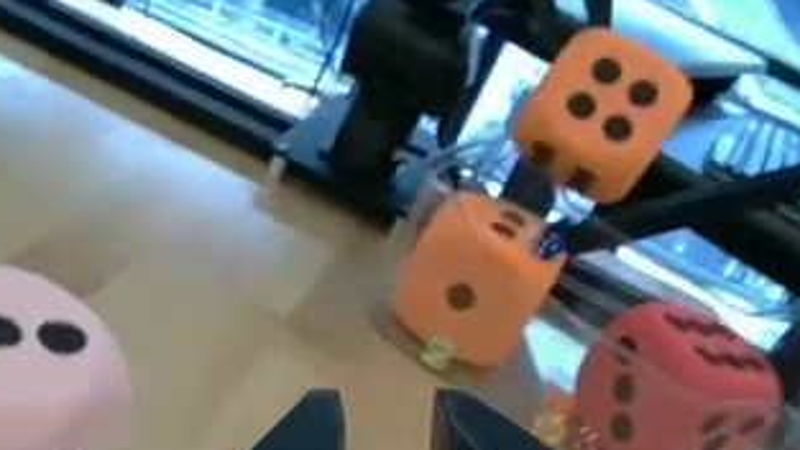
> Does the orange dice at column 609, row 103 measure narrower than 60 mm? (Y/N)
N
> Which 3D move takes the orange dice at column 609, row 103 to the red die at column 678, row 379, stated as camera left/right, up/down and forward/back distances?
23 mm to the right / 162 mm down / 42 mm back
